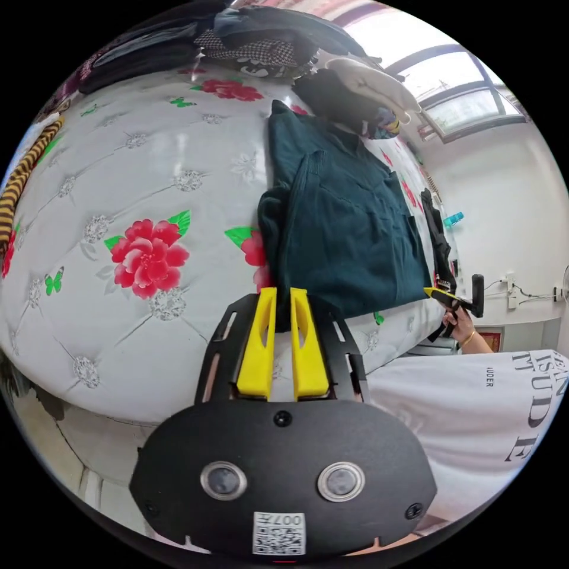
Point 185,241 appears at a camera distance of 15.0 cm.
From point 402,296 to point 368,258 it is 13.2 cm.
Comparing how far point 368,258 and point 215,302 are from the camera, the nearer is point 215,302.
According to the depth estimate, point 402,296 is 30.9 cm from the camera.
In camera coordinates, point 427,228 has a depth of 64.6 cm.
